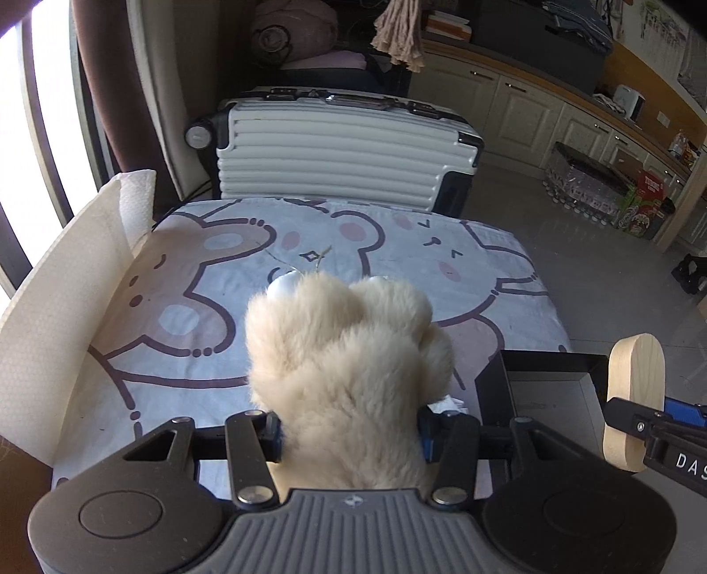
I want to know how far the plush paw seen at (345, 353) is from the point at (141, 408). Report lengths in millimeters.

About 340 millimetres apart.

Guess how far the white ribbed suitcase seen at (345, 150) is from the lens. Report lengths in millimeters.

The white ribbed suitcase seen at (345, 150) sits about 526 millimetres away.

Does the point at (273, 420) fall at a range of less than 50 millimetres from the camera? Yes or no?

no

Based on this photo, what's the distance between the white ribbed suitcase seen at (345, 150) and the cream paw-shaped plush toy seen at (349, 375) in millimeters?

~528 millimetres

Camera distance of the cream paw-shaped plush toy seen at (349, 375) in millimeters?

Around 105 millimetres.

